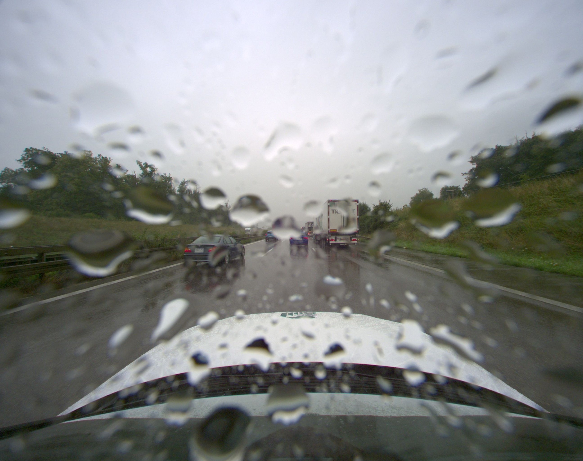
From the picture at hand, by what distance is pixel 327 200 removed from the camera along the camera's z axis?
18143mm

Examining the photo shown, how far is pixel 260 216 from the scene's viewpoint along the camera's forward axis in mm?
75341

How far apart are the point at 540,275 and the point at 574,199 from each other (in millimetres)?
10157

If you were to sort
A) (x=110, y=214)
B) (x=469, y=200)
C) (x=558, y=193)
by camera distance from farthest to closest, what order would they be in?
(x=110, y=214)
(x=469, y=200)
(x=558, y=193)

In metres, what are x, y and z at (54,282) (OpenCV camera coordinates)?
(-6.86, 1.49, 6.20)

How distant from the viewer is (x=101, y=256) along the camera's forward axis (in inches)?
366

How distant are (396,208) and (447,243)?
71.5ft

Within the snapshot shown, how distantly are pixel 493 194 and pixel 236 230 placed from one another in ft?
87.9

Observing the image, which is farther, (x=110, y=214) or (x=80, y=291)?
(x=110, y=214)

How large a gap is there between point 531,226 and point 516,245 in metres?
1.68

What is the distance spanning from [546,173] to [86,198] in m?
128

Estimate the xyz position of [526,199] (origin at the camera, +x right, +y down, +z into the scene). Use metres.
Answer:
(15.89, -1.99, 15.00)

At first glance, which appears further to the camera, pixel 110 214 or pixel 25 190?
pixel 25 190

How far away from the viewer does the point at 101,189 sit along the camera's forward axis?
179 ft

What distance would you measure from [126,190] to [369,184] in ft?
233

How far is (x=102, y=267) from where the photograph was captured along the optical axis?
27.1ft

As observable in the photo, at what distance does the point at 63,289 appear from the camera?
6.05 meters

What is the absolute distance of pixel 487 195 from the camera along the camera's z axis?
2012cm

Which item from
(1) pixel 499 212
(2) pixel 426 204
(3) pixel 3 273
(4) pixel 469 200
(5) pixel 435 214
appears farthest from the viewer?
(2) pixel 426 204

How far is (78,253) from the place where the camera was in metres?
9.00

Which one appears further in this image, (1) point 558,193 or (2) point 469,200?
(2) point 469,200

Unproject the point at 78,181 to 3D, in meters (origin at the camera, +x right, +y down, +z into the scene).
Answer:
(-50.02, -10.78, 50.27)

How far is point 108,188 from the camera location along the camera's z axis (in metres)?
55.5
